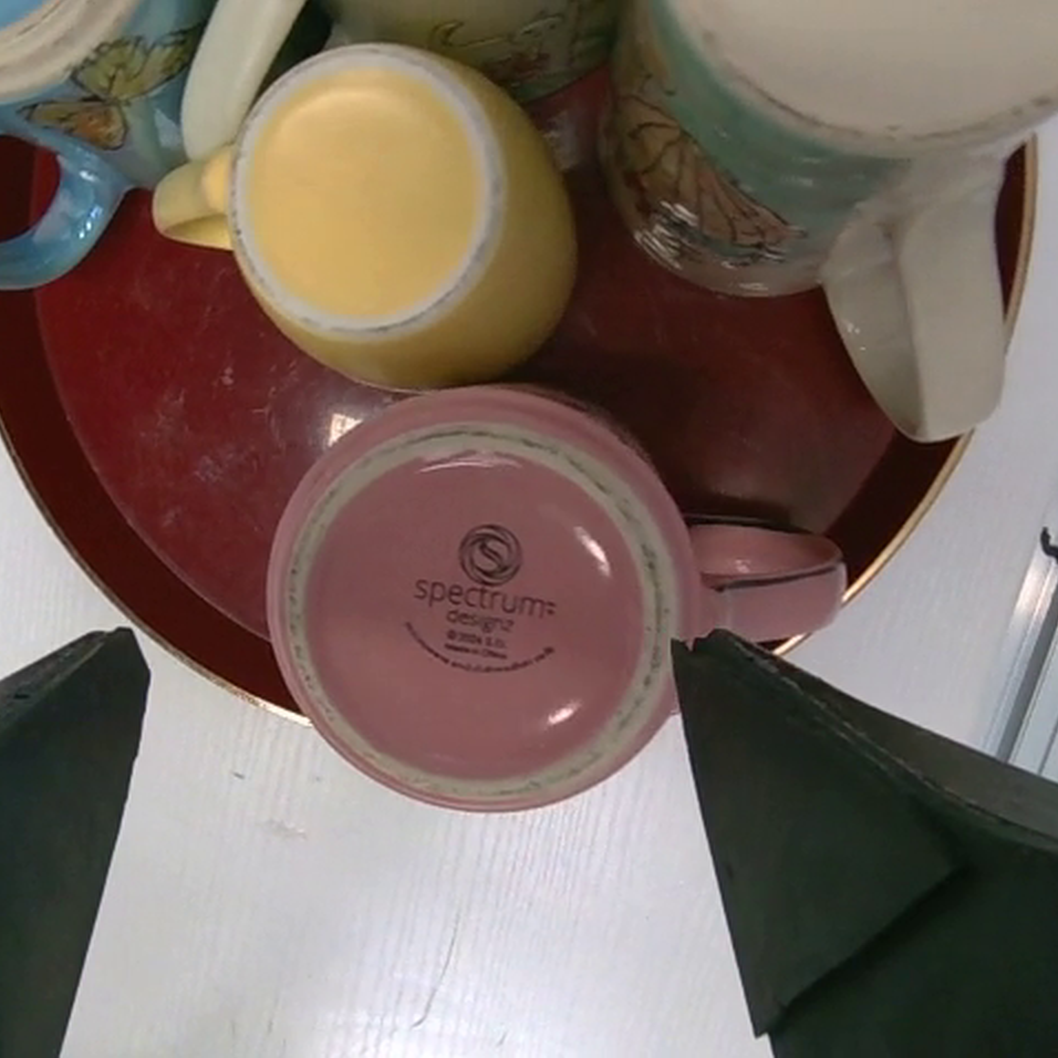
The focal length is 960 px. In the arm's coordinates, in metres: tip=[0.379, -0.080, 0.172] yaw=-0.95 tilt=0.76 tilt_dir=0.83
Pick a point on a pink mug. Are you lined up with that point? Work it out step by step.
Pink mug: at (494, 569)
Where the gripper would land if lowered vertically: (449, 598)
Gap right in the picture ≈ 0.009 m
Gap up in the picture ≈ 0.006 m
Picture right, in the arm's axes = (cos(yaw), sin(yaw)) = (cos(-0.95), sin(-0.95)) = (0.582, -0.813)
Picture up, in the arm's axes = (-sin(yaw), cos(yaw)) = (0.813, 0.582)
Move = gap right · picture right + gap up · picture up = 0.009 · (0.582, -0.813) + 0.006 · (0.813, 0.582) = (0.010, -0.004) m
Goal = tip + move = (0.379, -0.080) + (0.010, -0.004) = (0.389, -0.084) m
Distance to move = √(0.010² + (-0.004)²) = 0.011 m
Lined up (within 0.02 m)? 0.011 < 0.02, so yes
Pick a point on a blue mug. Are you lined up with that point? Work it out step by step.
Blue mug: at (52, 71)
Where the gripper would land if lowered vertically: (449, 598)
Gap right in the picture ≈ -0.080 m
Gap up in the picture ≈ 0.104 m
Picture right, in the arm's axes = (cos(yaw), sin(yaw)) = (cos(-0.95), sin(-0.95)) = (0.582, -0.813)
Picture up, in the arm's axes = (-sin(yaw), cos(yaw)) = (0.813, 0.582)
Move = gap right · picture right + gap up · picture up = -0.080 · (0.582, -0.813) + 0.104 · (0.813, 0.582) = (0.038, 0.126) m
Goal = tip + move = (0.379, -0.080) + (0.038, 0.126) = (0.417, 0.046) m
Distance to move = √(0.038² + 0.126²) = 0.132 m
Lined up (within 0.02 m)? 0.132 ≥ 0.02, so no
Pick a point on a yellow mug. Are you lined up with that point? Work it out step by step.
Yellow mug: at (384, 204)
Where the gripper would land if lowered vertically: (449, 598)
Gap right in the picture ≈ -0.014 m
Gap up in the picture ≈ 0.076 m
Picture right, in the arm's axes = (cos(yaw), sin(yaw)) = (cos(-0.95), sin(-0.95)) = (0.582, -0.813)
Picture up, in the arm's axes = (-sin(yaw), cos(yaw)) = (0.813, 0.582)
Move = gap right · picture right + gap up · picture up = -0.014 · (0.582, -0.813) + 0.076 · (0.813, 0.582) = (0.054, 0.056) m
Goal = tip + move = (0.379, -0.080) + (0.054, 0.056) = (0.433, -0.024) m
Distance to move = √(0.054² + 0.056²) = 0.078 m
Lined up (within 0.02 m)? 0.078 ≥ 0.02, so no
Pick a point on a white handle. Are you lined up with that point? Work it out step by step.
White handle: at (913, 271)
Where the gripper would land if lowered vertically: (449, 598)
Gap right in the picture ≈ 0.088 m
Gap up in the picture ≈ 0.063 m
Picture right, in the arm's axes = (cos(yaw), sin(yaw)) = (cos(-0.95), sin(-0.95)) = (0.582, -0.813)
Picture up, in the arm's axes = (-sin(yaw), cos(yaw)) = (0.813, 0.582)
Move = gap right · picture right + gap up · picture up = 0.088 · (0.582, -0.813) + 0.063 · (0.813, 0.582) = (0.102, -0.035) m
Goal = tip + move = (0.379, -0.080) + (0.102, -0.035) = (0.481, -0.115) m
Distance to move = √(0.102² + (-0.035)²) = 0.108 m
Lined up (within 0.02 m)? 0.108 ≥ 0.02, so no
